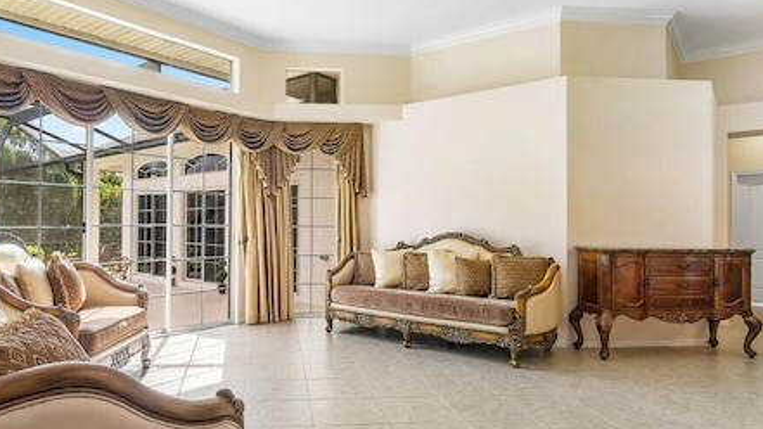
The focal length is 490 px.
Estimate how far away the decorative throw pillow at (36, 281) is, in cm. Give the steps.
Edges: (29, 257), (48, 306)
Real size ≈ 36.5 cm
Size in pixels = √((48 − 29)² + (306 − 257)²) = 53 px
Depth = focal length × real size / size in pixels = 490 × 36.5 / 53 = 337.5 cm
